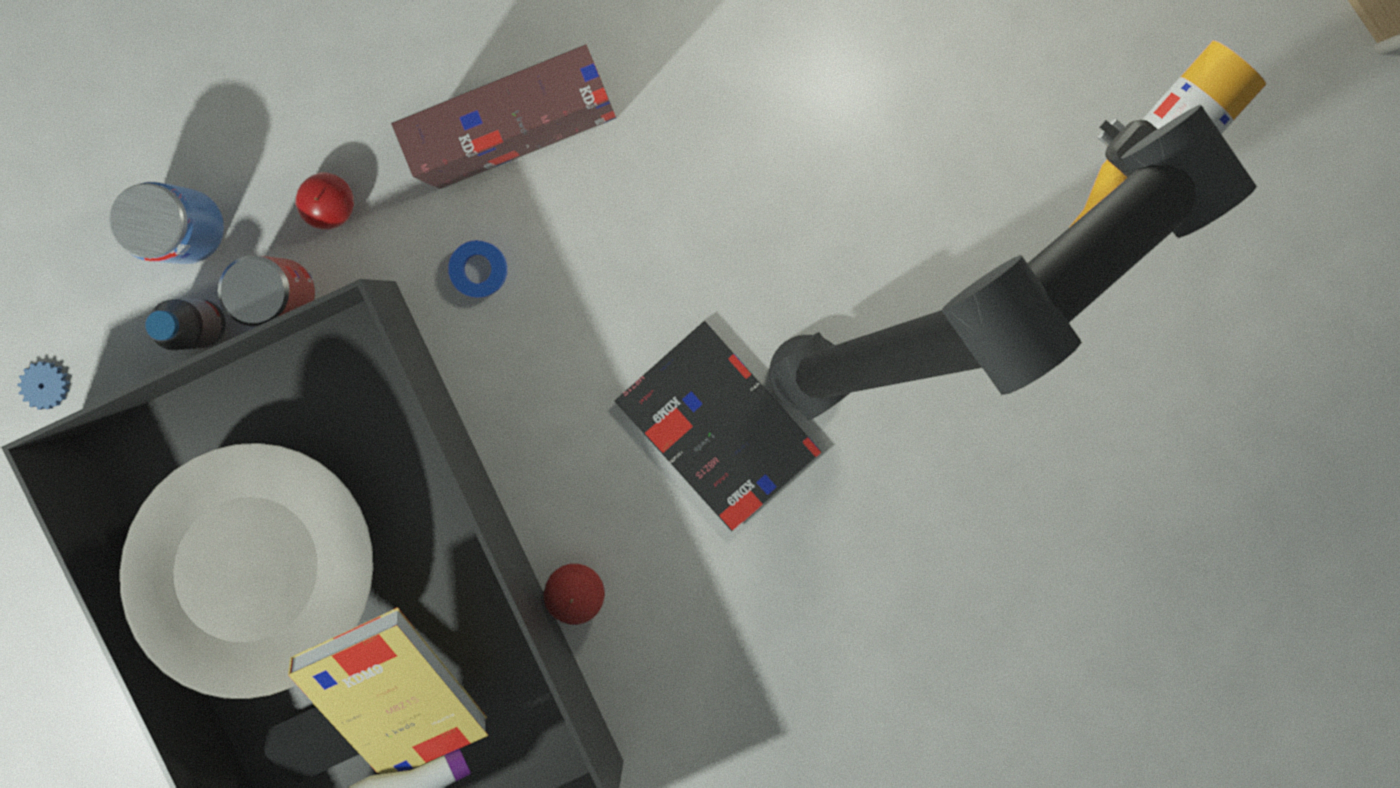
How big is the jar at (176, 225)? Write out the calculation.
True span ≈ 12.4 cm
Edges: (110, 211), (222, 236)
Span in pixels = √((222 - 110)² + (236 - 211)²) = 115 px
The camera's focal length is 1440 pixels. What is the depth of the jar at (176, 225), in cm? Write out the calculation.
Depth = focal length · true span / span in pixels = 1440 · 12.4 / 115 = 155.3 cm
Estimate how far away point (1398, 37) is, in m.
1.531
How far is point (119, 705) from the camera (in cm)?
162.9
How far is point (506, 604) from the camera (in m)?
1.620
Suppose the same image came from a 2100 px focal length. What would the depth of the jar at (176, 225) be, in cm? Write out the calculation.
Depth = focal length · true span / span in pixels = 2100 · 12.4 / 115 = 226.4 cm
